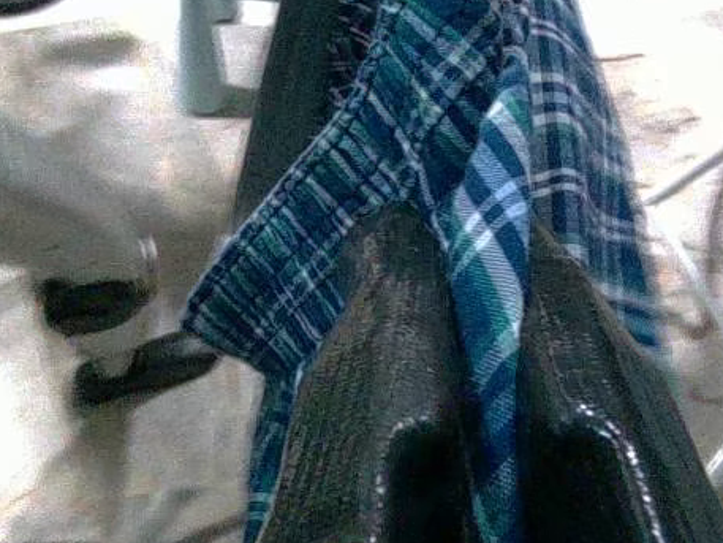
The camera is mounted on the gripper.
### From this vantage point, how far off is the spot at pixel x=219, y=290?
12.0 cm.

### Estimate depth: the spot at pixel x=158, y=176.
101.9 cm.

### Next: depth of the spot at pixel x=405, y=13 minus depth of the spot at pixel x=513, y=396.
4.5 cm.

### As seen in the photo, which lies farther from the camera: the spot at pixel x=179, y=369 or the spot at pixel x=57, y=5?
The spot at pixel x=57, y=5.

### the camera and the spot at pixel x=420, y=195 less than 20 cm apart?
Yes.

